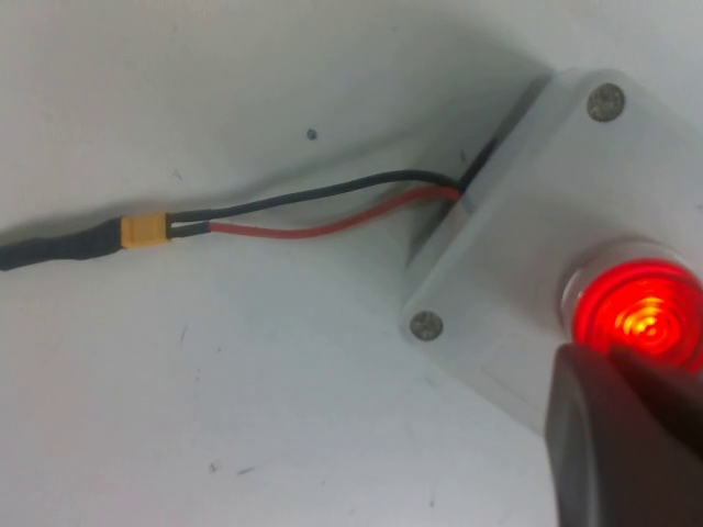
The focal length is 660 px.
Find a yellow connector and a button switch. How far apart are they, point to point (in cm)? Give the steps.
Yellow connector: at (144, 231), depth ≈ 22.3 cm
Button switch: at (642, 313), depth ≈ 12.9 cm
Gap in the image plane ≈ 12.6 cm
Depth gap = 22.3 - 12.9 = 9.4 cm
Distance = √(gap in the image plane² + depth gap²) = √(12.6² + 9.4²) = 15.7 cm
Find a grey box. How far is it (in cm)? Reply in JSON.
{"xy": [516, 220], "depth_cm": 14.0}
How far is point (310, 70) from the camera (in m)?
0.21
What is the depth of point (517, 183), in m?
0.14
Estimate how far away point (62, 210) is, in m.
0.23
